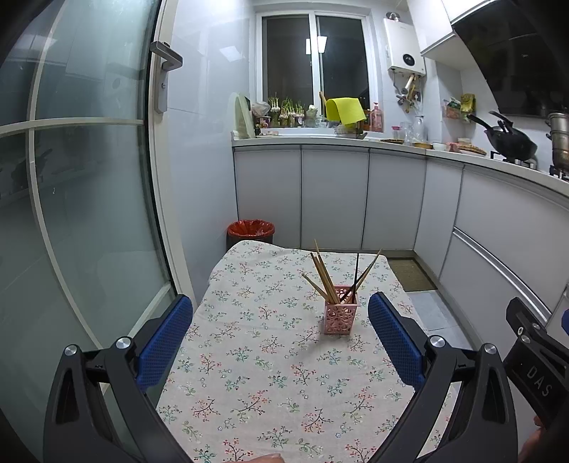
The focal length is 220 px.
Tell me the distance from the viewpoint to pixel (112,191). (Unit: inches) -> 11.0 inches
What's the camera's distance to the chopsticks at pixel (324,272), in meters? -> 0.412 meters
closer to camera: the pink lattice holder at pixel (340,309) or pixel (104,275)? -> pixel (104,275)
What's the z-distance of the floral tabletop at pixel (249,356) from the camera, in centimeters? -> 42.4 centimeters
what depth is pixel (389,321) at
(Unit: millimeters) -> 89 millimeters
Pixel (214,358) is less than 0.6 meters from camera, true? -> yes
